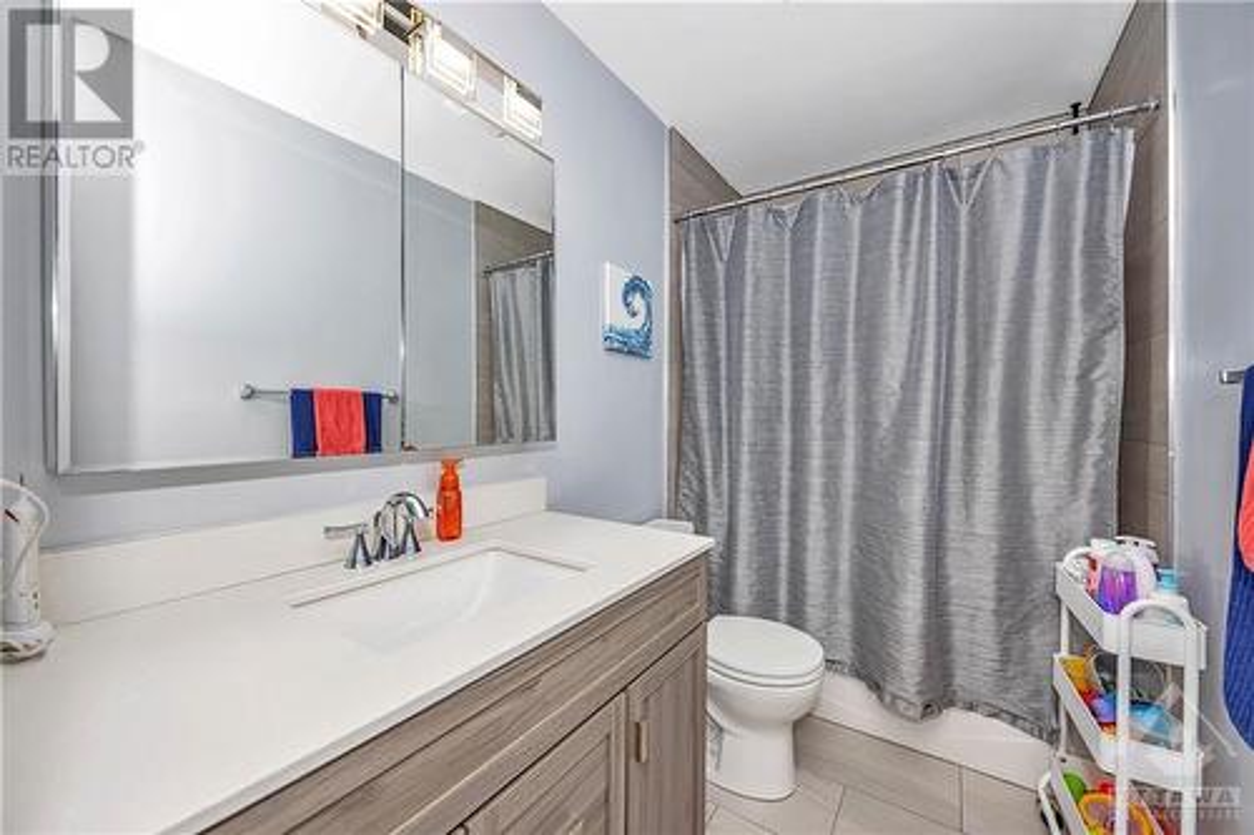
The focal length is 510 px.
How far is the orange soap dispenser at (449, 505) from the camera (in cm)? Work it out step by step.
Edge pixels: (449, 457), (448, 542)
Physical span ~ 18.9 cm
Apparent span = sqrt((449 - 448)**2 + (542 - 457)**2) = 85 px
Depth = focal length * physical span / apparent span = 510 * 18.9 / 85 = 113.4 cm
